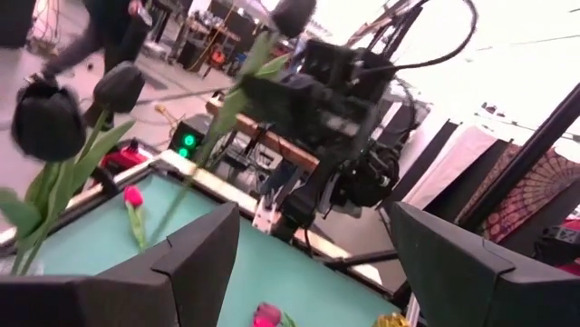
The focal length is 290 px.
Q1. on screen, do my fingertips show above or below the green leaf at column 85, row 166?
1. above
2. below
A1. 2

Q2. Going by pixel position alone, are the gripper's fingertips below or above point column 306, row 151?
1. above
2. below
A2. 2

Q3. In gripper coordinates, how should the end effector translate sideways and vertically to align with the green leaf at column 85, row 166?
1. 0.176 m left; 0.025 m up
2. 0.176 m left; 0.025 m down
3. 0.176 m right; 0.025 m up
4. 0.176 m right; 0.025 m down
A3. 2

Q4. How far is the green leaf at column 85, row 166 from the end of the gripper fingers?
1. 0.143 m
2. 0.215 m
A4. 2

